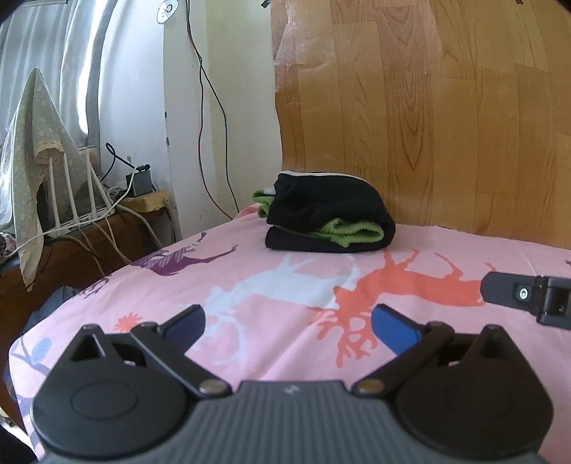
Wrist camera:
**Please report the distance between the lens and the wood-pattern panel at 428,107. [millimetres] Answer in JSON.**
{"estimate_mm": 384}

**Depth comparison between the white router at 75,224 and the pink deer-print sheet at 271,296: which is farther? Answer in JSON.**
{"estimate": "white router"}

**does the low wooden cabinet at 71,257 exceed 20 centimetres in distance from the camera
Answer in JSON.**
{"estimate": true}

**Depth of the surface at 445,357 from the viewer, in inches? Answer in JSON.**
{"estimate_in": 3.1}

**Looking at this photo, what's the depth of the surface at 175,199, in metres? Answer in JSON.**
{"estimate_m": 0.565}

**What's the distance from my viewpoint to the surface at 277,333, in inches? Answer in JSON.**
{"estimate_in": 8.1}

